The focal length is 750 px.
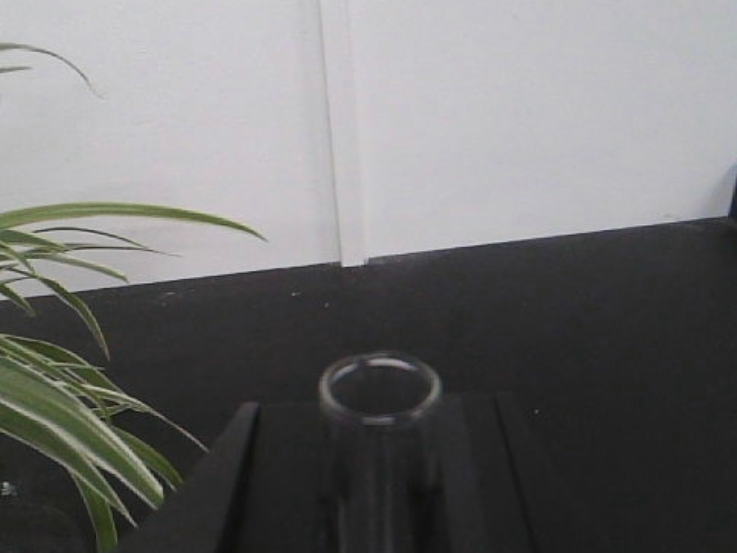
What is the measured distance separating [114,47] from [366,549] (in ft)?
2.181

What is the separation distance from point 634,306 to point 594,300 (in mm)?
36

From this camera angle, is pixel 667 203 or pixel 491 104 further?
pixel 667 203

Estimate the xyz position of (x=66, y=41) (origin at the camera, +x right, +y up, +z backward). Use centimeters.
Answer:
(-26.6, 20.6, -66.5)

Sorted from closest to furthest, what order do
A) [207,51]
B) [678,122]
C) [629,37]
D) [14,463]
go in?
[14,463], [207,51], [629,37], [678,122]

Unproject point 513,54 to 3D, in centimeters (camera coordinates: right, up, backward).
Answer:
(14.1, 21.6, -72.9)

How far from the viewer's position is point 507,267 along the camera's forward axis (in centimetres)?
77.8

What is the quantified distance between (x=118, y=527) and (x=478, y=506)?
47.9 centimetres

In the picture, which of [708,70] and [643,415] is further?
[708,70]

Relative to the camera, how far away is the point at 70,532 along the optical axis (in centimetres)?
50.6

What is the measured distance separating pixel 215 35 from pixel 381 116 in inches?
6.81

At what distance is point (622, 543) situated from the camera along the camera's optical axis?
1.542ft

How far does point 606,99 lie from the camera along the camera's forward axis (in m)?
0.765

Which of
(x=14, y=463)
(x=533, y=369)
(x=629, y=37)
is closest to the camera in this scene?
(x=14, y=463)

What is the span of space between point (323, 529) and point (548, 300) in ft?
2.149

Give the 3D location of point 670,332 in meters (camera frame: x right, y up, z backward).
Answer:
(0.266, -0.050, -0.664)

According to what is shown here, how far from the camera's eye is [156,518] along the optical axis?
8.5 centimetres

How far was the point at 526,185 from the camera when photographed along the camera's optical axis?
0.800m

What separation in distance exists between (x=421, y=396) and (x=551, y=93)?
71.0cm

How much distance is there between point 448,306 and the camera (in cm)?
71.9

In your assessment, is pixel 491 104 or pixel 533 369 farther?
pixel 491 104

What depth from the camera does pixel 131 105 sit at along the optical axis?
2.297 feet

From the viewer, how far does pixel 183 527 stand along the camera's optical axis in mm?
82
